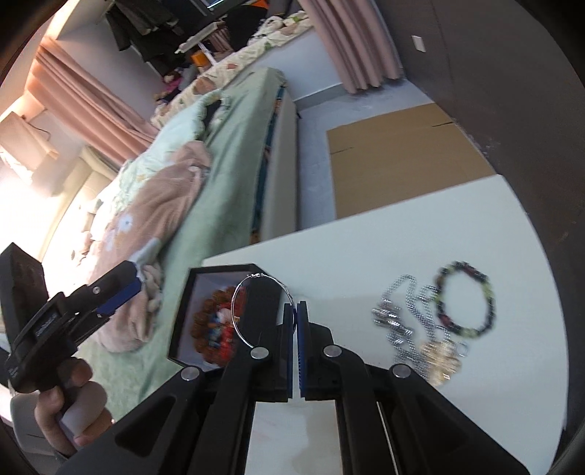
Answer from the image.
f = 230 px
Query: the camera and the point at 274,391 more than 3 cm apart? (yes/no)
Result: Yes.
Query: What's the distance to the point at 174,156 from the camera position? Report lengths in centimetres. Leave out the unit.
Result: 56.0
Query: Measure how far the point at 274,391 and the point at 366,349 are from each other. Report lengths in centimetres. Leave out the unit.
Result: 14.0
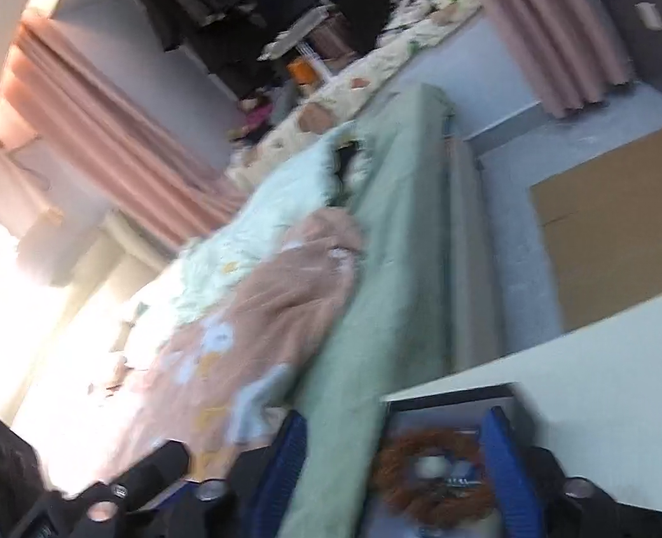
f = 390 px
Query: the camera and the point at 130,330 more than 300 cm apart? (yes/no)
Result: No.
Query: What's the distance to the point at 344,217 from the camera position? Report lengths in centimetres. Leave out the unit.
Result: 69.4
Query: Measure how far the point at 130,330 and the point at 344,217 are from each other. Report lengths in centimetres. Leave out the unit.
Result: 123.1
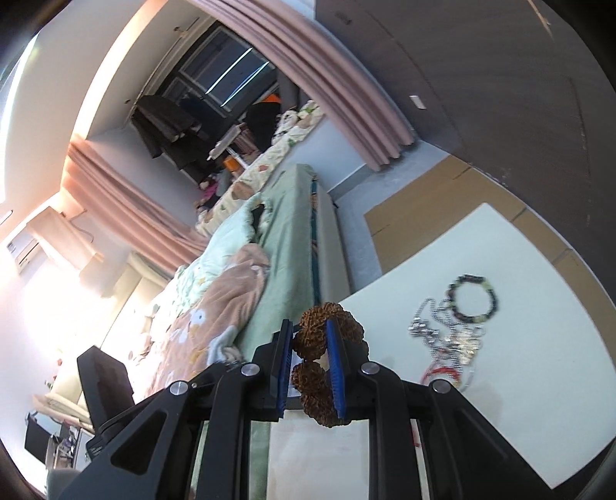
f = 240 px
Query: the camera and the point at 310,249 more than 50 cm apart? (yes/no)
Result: Yes.
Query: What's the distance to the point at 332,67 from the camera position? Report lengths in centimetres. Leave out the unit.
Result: 111.2
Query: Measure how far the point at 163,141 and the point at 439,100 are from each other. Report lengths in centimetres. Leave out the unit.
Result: 224.5
